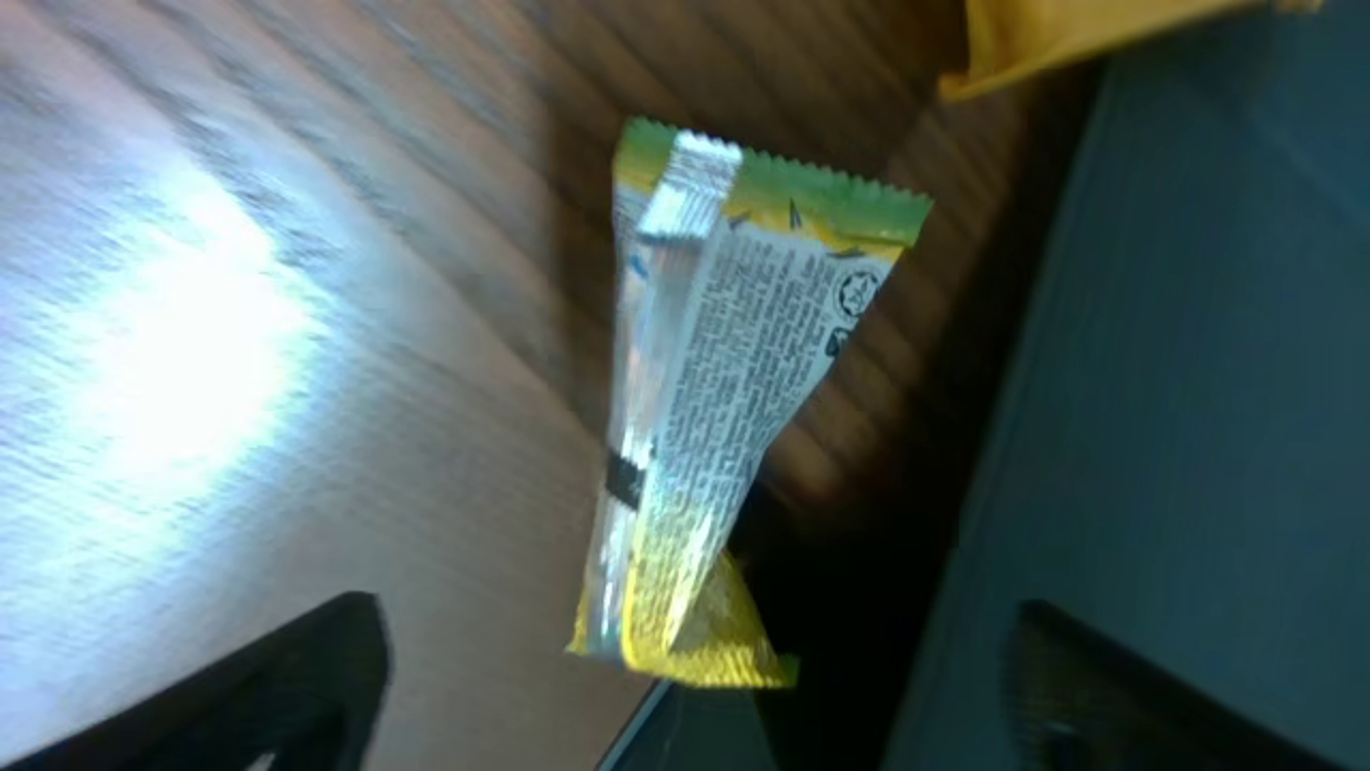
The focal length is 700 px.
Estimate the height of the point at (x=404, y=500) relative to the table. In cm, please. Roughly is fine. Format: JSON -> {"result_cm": 0}
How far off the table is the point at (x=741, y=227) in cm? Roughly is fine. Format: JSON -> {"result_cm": 2}
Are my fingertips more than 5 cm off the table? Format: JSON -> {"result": true}
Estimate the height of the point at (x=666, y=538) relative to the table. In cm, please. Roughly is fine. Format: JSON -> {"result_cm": 3}
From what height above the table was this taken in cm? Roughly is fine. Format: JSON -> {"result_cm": 14}
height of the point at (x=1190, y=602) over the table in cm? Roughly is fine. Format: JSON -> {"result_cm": 5}
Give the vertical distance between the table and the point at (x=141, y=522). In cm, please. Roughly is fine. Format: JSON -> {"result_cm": 0}
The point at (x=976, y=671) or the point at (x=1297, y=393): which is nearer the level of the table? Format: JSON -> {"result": "point at (x=1297, y=393)"}
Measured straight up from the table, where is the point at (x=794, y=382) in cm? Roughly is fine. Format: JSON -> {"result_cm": 3}
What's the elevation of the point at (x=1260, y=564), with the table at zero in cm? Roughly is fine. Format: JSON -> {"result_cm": 4}
